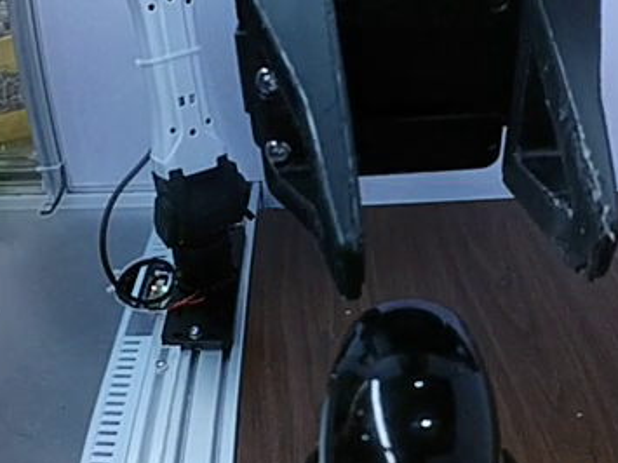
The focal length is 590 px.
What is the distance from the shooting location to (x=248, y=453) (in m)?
0.453

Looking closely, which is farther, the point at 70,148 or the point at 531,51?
the point at 70,148

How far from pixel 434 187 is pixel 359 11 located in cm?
63.8

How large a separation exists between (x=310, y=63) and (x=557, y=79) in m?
0.053

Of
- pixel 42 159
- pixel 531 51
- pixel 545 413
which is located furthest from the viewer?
pixel 42 159

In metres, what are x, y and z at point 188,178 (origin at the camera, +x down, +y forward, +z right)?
(-0.046, 0.527, -0.109)

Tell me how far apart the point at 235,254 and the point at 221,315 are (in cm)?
10.4

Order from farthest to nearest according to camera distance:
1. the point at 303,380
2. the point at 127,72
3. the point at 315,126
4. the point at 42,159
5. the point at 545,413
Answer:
the point at 42,159
the point at 127,72
the point at 303,380
the point at 545,413
the point at 315,126

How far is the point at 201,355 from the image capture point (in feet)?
1.782

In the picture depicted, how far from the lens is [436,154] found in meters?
0.175

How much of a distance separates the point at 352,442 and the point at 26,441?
1.610 feet

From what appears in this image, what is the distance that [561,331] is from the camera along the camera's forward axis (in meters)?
0.543

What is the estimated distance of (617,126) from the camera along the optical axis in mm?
763

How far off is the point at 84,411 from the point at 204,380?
11.4 centimetres

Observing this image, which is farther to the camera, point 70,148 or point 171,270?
point 70,148

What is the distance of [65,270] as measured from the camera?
0.657 m

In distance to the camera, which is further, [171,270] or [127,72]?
[127,72]

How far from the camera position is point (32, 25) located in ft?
2.200

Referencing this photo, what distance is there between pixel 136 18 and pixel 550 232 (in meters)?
0.442

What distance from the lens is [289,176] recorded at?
0.151 meters

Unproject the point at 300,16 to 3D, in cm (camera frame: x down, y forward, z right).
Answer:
(-4.7, 12.4, -0.3)

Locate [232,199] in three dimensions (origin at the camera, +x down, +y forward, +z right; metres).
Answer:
(-0.030, 0.554, -0.072)

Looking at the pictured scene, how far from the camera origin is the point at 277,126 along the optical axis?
15.7cm
